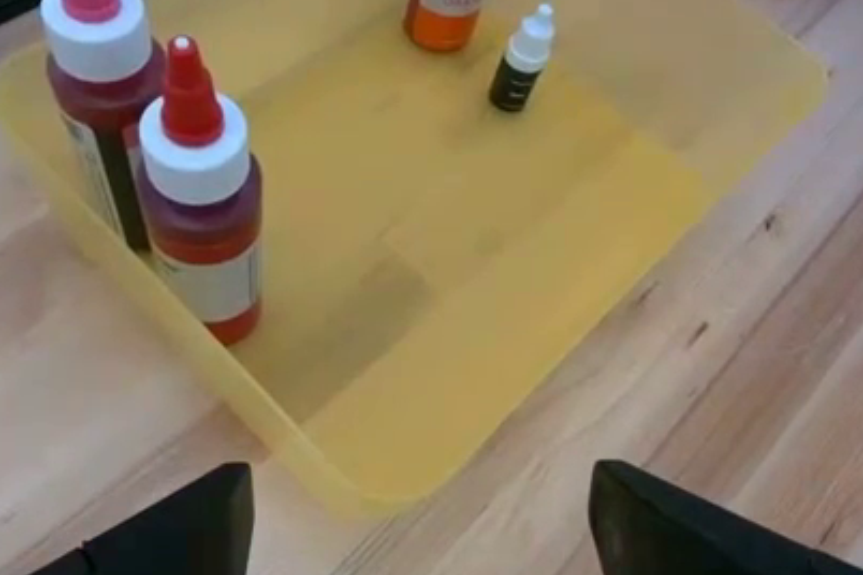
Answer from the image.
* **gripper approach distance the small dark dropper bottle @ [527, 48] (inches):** 9.0
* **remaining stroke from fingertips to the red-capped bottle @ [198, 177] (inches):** 3.1
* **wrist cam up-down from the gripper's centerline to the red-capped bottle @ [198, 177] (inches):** up 1.7
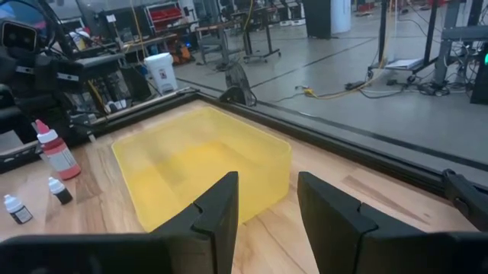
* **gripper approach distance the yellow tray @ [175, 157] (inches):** 13.0
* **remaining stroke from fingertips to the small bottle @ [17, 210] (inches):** 8.2
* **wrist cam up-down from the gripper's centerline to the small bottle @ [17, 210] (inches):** down 6.9
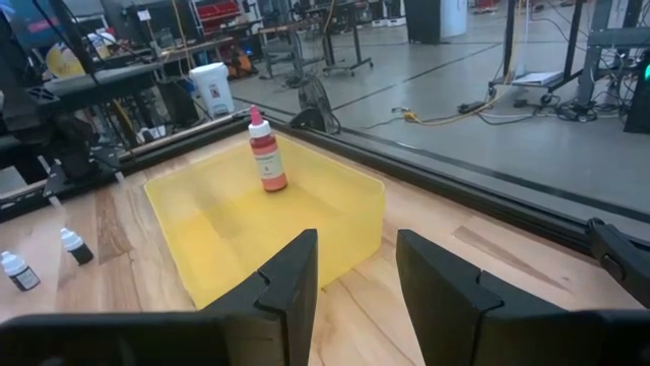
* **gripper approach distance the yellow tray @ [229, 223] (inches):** 11.0
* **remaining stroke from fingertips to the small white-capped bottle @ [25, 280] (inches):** 8.3
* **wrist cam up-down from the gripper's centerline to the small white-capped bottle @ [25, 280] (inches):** down 6.9
